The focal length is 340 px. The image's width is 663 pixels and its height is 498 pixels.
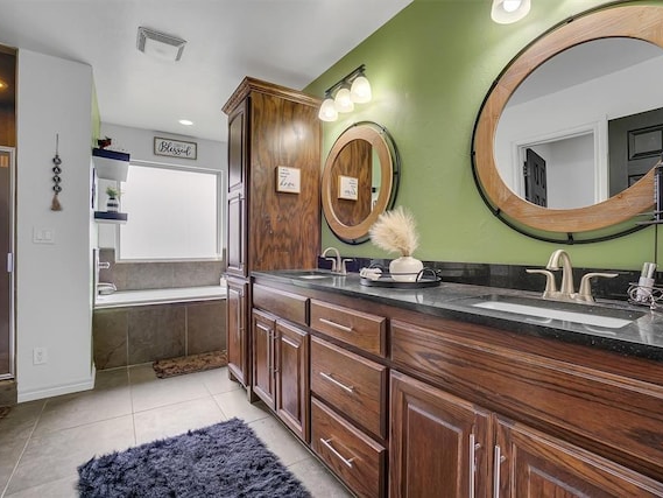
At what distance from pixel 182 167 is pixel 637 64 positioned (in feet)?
14.7

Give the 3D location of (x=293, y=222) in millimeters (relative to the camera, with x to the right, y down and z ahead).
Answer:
(-302, -212, 2724)

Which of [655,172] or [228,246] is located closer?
[655,172]

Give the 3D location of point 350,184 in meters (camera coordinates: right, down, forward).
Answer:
(0.14, -0.47, 2.51)

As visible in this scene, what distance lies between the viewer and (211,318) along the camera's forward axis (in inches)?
146

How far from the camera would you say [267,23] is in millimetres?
2205

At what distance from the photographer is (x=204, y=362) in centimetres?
340

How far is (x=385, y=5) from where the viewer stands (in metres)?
2.04

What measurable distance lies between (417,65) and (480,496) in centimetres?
203

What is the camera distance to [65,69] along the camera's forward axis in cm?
269

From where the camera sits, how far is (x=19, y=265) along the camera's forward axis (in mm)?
2559

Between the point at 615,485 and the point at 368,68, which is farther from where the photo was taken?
the point at 368,68

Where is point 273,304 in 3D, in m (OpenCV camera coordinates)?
(-0.36, 0.34, 2.12)

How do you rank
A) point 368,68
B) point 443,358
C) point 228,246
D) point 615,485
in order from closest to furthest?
point 615,485
point 443,358
point 368,68
point 228,246

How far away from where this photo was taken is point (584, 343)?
719mm

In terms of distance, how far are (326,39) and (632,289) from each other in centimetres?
228

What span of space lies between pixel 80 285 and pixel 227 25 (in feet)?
7.34

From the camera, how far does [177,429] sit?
84.7 inches

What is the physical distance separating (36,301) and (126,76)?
6.33 ft

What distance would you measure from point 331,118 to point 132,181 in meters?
2.96

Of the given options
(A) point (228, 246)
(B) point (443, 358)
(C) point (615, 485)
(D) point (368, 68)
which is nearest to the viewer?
(C) point (615, 485)

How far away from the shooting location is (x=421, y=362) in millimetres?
1101

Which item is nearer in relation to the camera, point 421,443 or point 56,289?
point 421,443
